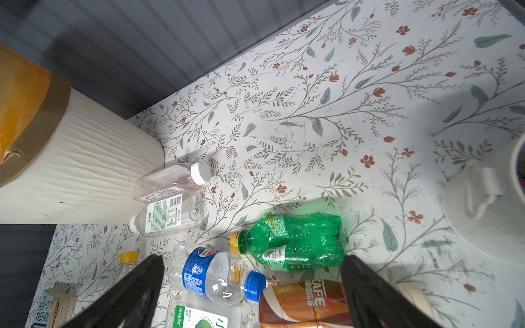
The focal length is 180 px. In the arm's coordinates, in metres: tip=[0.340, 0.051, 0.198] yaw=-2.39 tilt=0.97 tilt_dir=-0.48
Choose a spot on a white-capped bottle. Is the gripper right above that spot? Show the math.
White-capped bottle: pixel (181, 176)
Going straight down, the gripper lands at: (308, 258)
Gap right in the picture: about -0.214 m
Gap up in the picture: about 0.121 m
Picture right, in the arm's axes = (cos(yaw), sin(yaw)) = (cos(-2.39), sin(-2.39)) = (-0.731, -0.683)
Picture up, in the arm's axes = (-sin(yaw), cos(yaw)) = (0.683, -0.731)
Move = gap right * picture right + gap up * picture up = -0.214 * (-0.731, -0.683) + 0.121 * (0.683, -0.731) = (0.239, 0.058) m
Target = tip + move = (0.340, 0.051) + (0.239, 0.058) = (0.579, 0.109) m
Length of the move = sqrt(0.239^2 + 0.058^2) = 0.246 m
Lined up (within 0.02 m)? 0.246 >= 0.02, so no
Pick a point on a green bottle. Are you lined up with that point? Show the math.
Green bottle: pixel (292, 243)
Going straight down, the gripper lands at: (308, 258)
Gap right in the picture: about -0.018 m
Gap up in the picture: about 0.016 m
Picture right, in the arm's axes = (cos(yaw), sin(yaw)) = (cos(-2.39), sin(-2.39)) = (-0.731, -0.683)
Picture up, in the arm's axes = (-sin(yaw), cos(yaw)) = (0.683, -0.731)
Move = gap right * picture right + gap up * picture up = -0.018 * (-0.731, -0.683) + 0.016 * (0.683, -0.731) = (0.024, 0.001) m
Target = tip + move = (0.340, 0.051) + (0.024, 0.001) = (0.364, 0.052) m
Length of the move = sqrt(0.024^2 + 0.001^2) = 0.024 m
Lined up (within 0.02 m)? 0.024 >= 0.02, so no
